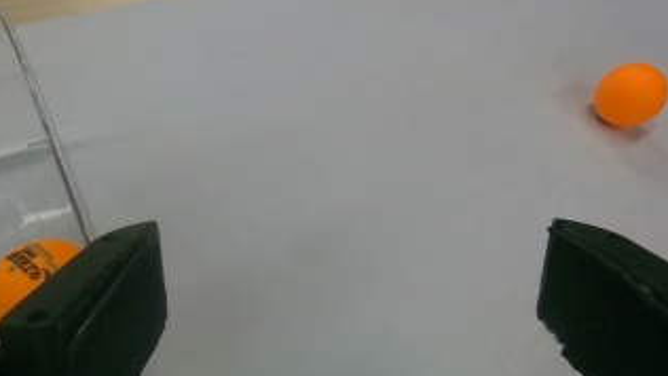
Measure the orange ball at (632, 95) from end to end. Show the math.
Actual size ≈ 3.9 cm
Edges: (618, 67), (645, 122)
Size in pixels = √((645 − 618)² + (122 − 67)²) = 61 px
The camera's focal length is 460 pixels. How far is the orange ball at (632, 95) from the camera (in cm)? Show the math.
Depth = focal length × actual size / size in pixels = 460 × 3.9 / 61 = 29.4 cm
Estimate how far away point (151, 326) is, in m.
0.09
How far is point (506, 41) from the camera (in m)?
0.35
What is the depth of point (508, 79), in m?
0.32
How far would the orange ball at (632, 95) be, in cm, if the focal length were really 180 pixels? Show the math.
Depth = focal length × actual size / size in pixels = 180 × 3.9 / 61 = 11.5 cm
